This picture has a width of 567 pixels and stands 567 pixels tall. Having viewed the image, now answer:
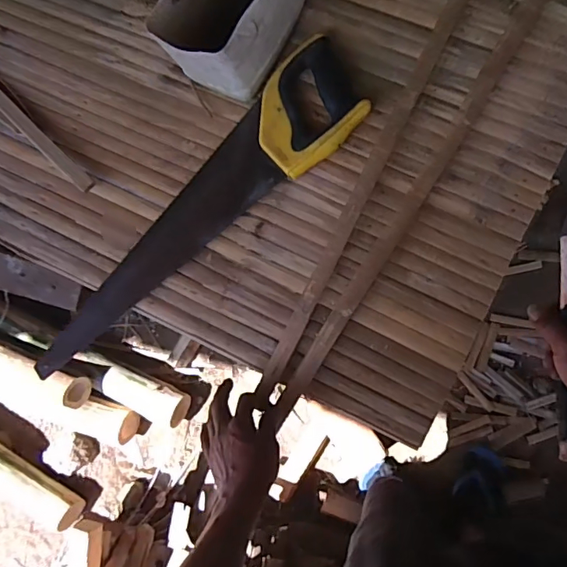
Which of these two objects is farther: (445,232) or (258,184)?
(258,184)

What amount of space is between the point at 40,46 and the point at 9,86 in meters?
0.09

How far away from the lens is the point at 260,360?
0.64 metres

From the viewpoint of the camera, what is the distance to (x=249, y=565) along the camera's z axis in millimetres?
1089

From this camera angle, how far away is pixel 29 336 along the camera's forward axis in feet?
4.94

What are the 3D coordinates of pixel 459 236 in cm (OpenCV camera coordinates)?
(22.4, -5.9, 60.7)

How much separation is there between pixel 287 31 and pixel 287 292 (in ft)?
1.15

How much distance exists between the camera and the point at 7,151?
81.1 centimetres

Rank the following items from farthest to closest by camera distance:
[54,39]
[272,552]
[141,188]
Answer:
[272,552] > [54,39] > [141,188]

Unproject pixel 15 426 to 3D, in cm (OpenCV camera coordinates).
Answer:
(-82.4, 45.0, 157.8)

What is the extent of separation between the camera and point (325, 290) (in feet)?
2.08

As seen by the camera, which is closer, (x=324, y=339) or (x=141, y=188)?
(x=324, y=339)

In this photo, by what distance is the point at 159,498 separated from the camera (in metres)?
1.39

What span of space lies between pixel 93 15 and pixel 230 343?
0.57m

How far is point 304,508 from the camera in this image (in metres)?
1.26

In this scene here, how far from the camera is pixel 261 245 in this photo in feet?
2.22

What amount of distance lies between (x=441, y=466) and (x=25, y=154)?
1117 mm

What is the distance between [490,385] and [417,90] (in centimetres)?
87.1

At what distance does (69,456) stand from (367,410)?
1.19 metres

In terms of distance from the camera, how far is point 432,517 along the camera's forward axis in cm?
109.4

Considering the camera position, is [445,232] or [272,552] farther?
[272,552]

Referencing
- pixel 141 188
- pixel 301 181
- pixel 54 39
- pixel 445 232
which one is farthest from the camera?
pixel 54 39

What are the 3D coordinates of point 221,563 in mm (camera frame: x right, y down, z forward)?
(-55, 251, 425)
